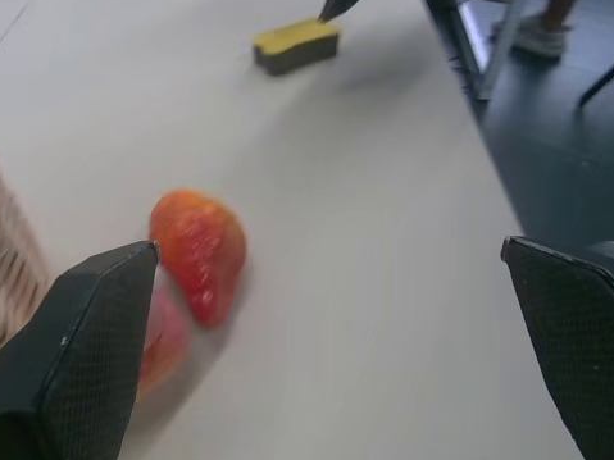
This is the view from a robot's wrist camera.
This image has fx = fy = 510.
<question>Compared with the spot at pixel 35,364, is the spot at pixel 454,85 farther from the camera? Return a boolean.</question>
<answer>true</answer>
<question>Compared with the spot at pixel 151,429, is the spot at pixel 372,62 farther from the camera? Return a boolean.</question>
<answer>true</answer>
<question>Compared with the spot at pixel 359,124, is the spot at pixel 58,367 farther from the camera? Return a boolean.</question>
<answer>false</answer>
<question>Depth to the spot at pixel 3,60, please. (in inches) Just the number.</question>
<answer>16.8</answer>
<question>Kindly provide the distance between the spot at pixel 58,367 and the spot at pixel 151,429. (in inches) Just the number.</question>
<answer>7.1</answer>
